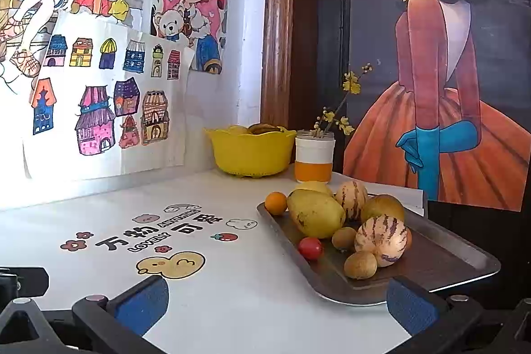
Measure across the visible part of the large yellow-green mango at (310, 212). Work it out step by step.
Physical size ≈ 6.7 cm
Edge pixels: (288, 209), (344, 219)
Apparent size = √((344 - 288)² + (219 - 209)²) = 57 px
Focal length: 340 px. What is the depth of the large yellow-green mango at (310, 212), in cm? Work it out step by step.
Distance from the camera = focal length · physical size / apparent size = 340 · 6.7 / 57 = 40.0 cm
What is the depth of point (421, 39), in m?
0.855
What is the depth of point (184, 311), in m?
0.239
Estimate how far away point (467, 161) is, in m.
0.891
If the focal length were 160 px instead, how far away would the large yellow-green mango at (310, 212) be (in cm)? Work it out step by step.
Distance from the camera = focal length · physical size / apparent size = 160 · 6.7 / 57 = 18.8 cm
